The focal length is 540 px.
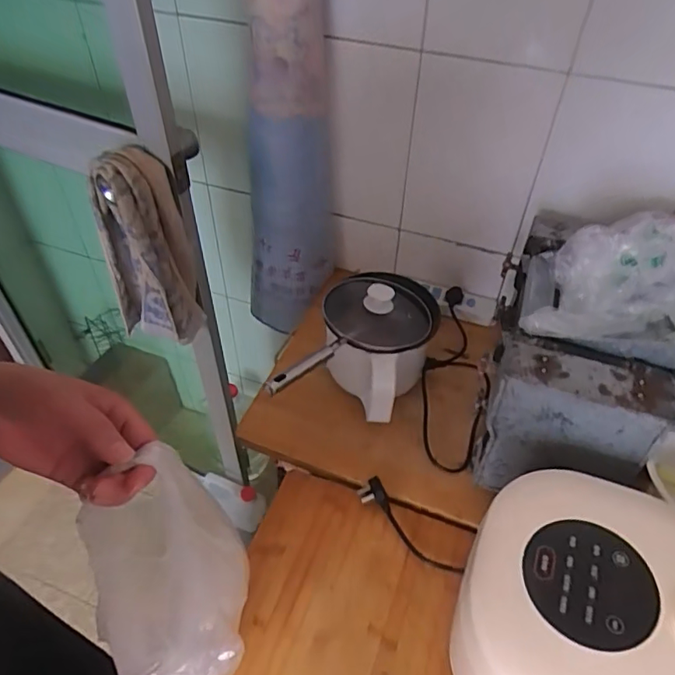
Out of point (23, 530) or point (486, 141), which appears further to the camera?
point (23, 530)

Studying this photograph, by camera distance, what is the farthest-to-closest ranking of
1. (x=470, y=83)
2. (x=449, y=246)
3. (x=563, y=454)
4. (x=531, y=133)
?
1. (x=449, y=246)
2. (x=531, y=133)
3. (x=470, y=83)
4. (x=563, y=454)

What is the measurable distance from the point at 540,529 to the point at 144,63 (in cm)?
64.6

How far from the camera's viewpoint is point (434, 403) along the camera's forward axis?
33.32 inches

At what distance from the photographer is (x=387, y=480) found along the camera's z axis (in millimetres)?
762

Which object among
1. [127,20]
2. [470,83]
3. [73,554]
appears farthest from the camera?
[73,554]

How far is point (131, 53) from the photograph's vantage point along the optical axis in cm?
59.3

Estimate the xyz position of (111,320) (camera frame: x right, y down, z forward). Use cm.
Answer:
(-57.3, -4.2, 136.0)

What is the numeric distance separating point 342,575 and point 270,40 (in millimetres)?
672

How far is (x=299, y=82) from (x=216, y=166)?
26.2cm

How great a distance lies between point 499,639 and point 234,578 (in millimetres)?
240

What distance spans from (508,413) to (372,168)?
530mm

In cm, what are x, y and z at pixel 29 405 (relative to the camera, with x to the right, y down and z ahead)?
(-19.8, 4.4, 34.4)

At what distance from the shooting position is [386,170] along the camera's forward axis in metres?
0.95

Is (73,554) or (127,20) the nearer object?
(127,20)

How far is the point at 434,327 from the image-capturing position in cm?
77.9

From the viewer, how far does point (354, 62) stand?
2.357ft

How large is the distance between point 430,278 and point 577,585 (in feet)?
2.04

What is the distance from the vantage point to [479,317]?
94.6 centimetres

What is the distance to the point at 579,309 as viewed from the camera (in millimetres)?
602

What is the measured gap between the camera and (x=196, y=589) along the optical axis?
0.42 metres

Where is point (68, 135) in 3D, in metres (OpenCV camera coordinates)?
(-0.363, -0.273, 0.724)

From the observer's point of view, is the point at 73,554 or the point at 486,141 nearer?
the point at 486,141
